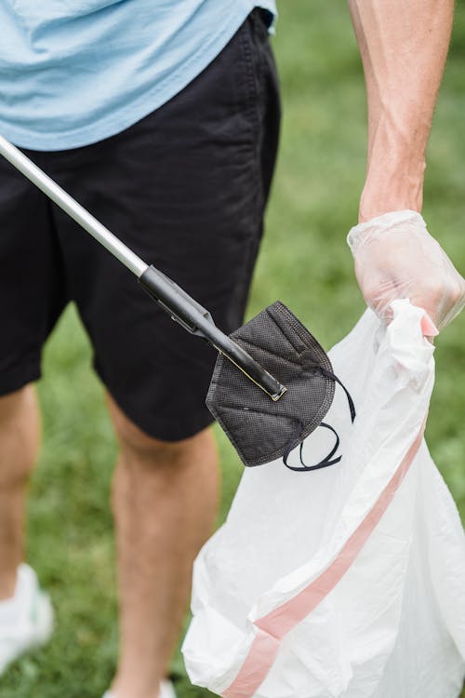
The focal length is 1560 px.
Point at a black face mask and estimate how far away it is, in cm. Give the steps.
Location: (257, 408)
Opposite edges: (266, 462), (285, 305)
Size in pixels = √((285 - 266)² + (462 - 305)²) = 158 px
Physical size ≈ 14.5 cm
Depth = focal length × physical size / size in pixels = 1560 × 14.5 / 158 = 143.2 cm
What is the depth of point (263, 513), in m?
1.552
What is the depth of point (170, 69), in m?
1.538
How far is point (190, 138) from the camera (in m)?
1.568
